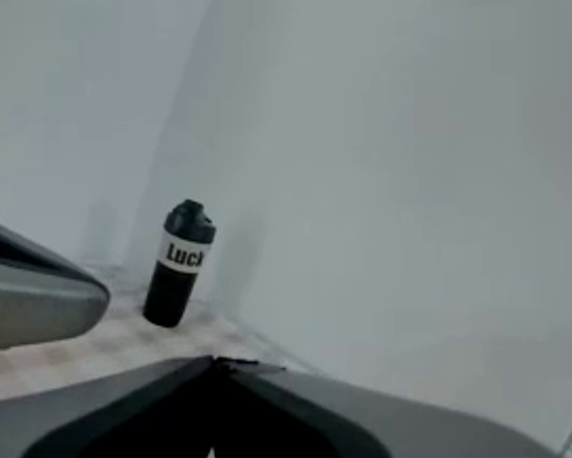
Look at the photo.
How much farther away does the spot at (108, 85) sit than the spot at (478, 227)? I need it in centimetres. Number only. -> 7.7
What's the depth of the spot at (360, 263) in this frame? I need it in centimetres. Number only. -> 55.8
What's the camera-distance offset of the spot at (198, 122) beyond the spot at (499, 284)? I need it in centimetres. Number only. -> 23.6
Say how far the spot at (293, 345) is from the spot at (108, 85). I need it in centimetres. Number only. -> 66.4
Compute the norm of the vector from the spot at (198, 122) to the spot at (360, 263). I need it in centimetres. Number only. -> 48.6
If I drew a straight line from the spot at (499, 284) to the spot at (478, 227), how long would it be? I need it in centimetres. Number only. -> 9.4
